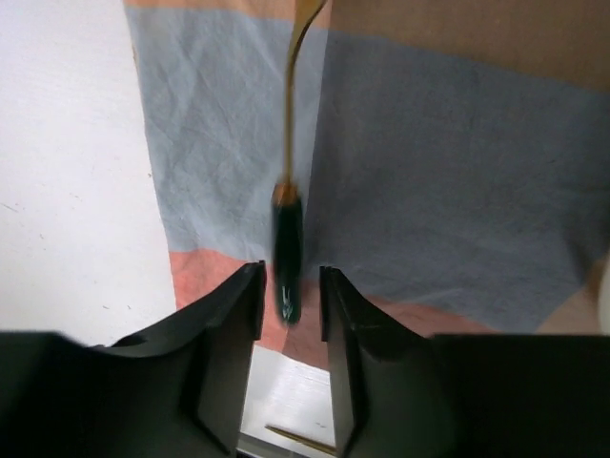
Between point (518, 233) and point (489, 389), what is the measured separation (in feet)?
0.364

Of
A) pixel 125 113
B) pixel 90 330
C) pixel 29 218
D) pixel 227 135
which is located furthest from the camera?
pixel 90 330

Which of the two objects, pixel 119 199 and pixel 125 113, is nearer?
pixel 125 113

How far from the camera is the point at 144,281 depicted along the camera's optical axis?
237 mm

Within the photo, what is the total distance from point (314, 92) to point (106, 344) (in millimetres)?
314

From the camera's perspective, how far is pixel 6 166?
0.202 metres

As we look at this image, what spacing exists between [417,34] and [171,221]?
12.2cm

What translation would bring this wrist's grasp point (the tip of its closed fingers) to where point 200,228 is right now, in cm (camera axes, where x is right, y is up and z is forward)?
(-4.0, 1.8, 1.4)

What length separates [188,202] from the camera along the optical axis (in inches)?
6.10

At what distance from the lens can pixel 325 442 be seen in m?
0.318

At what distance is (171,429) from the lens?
2.51 inches

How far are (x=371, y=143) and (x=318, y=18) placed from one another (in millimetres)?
40

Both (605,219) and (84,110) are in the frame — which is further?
(84,110)

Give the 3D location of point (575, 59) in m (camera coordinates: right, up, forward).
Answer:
(0.065, 0.042, 0.090)

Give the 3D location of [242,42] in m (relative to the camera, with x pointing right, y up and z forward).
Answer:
(-0.018, 0.055, 0.108)

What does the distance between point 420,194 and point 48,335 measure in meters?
0.115

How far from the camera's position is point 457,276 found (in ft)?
0.480

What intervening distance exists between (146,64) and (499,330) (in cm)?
17.1

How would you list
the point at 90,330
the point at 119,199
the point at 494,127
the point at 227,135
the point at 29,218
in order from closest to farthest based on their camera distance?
the point at 494,127
the point at 227,135
the point at 119,199
the point at 29,218
the point at 90,330

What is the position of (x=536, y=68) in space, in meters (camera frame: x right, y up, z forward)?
(0.058, 0.041, 0.093)

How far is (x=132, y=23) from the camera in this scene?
0.120 meters

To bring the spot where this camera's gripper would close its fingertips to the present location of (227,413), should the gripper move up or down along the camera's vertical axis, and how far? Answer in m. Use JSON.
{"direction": "down", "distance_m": 0.030}

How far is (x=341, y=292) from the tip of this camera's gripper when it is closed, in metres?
0.042

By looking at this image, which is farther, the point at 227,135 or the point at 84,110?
the point at 84,110

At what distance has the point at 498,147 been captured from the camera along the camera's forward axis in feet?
0.359

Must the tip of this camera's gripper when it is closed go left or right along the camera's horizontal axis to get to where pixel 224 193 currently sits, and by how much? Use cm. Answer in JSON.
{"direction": "left", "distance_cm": 2.6}

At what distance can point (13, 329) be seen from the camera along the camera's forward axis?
15.07 inches
